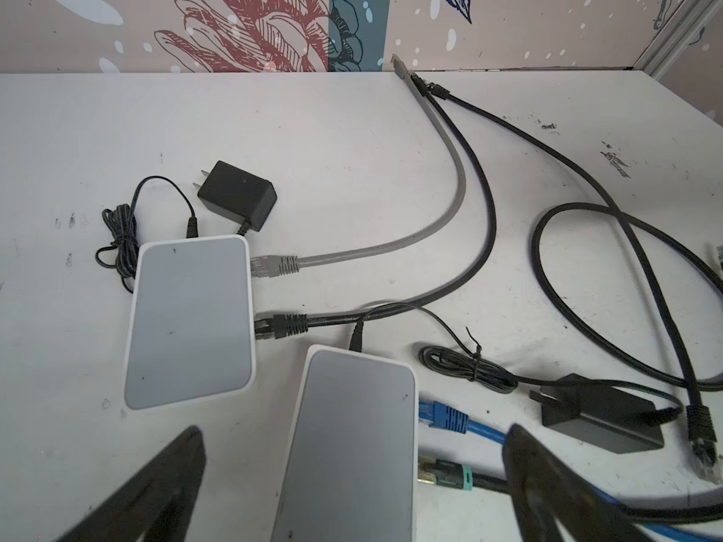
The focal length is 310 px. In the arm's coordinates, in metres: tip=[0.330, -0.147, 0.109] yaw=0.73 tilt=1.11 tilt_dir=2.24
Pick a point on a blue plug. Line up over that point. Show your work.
Blue plug: pixel (446, 414)
Where the gripper would land: (329, 466)
Error right in the picture ≈ 0.070 m
Error up in the picture ≈ 0.026 m
Picture right, in the arm's axes = (cos(yaw), sin(yaw)) = (cos(0.73), sin(0.73)) = (0.745, 0.667)
Picture up, in the arm's axes = (-sin(yaw), cos(yaw)) = (-0.667, 0.745)
Move = error right × picture right + error up × picture up = 0.070 × (0.745, 0.667) + 0.026 × (-0.667, 0.745) = (0.035, 0.066) m
New position = tip + move = (0.330, -0.147) + (0.035, 0.066) = (0.365, -0.081) m
Distance to move = √(0.035² + 0.066²) = 0.075 m
Already lined up (within 0.02 m)? 0.075 ≥ 0.02, so no
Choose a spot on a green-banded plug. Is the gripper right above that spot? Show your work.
Green-banded plug: pixel (446, 472)
Where the gripper would land: (329, 466)
Error right in the picture ≈ 0.065 m
Error up in the picture ≈ -0.001 m
Picture right, in the arm's axes = (cos(yaw), sin(yaw)) = (cos(0.73), sin(0.73)) = (0.745, 0.667)
Picture up, in the arm's axes = (-sin(yaw), cos(yaw)) = (-0.667, 0.745)
Move = error right × picture right + error up × picture up = 0.065 × (0.745, 0.667) + (-0.001) × (-0.667, 0.745) = (0.049, 0.043) m
New position = tip + move = (0.330, -0.147) + (0.049, 0.043) = (0.379, -0.104) m
Distance to move = √(0.049² + 0.043²) = 0.065 m
Lined up (within 0.02 m)? 0.065 ≥ 0.02, so no
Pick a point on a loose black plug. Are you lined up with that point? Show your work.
Loose black plug: pixel (702, 451)
Where the gripper would land: (329, 466)
Error right in the picture ≈ 0.245 m
Error up in the picture ≈ 0.010 m
Picture right, in the arm's axes = (cos(yaw), sin(yaw)) = (cos(0.73), sin(0.73)) = (0.745, 0.667)
Picture up, in the arm's axes = (-sin(yaw), cos(yaw)) = (-0.667, 0.745)
Move = error right × picture right + error up × picture up = 0.245 × (0.745, 0.667) + 0.010 × (-0.667, 0.745) = (0.176, 0.171) m
New position = tip + move = (0.330, -0.147) + (0.176, 0.171) = (0.506, 0.024) m
Distance to move = √(0.176² + 0.171²) = 0.245 m
Lined up (within 0.02 m)? 0.245 ≥ 0.02, so no
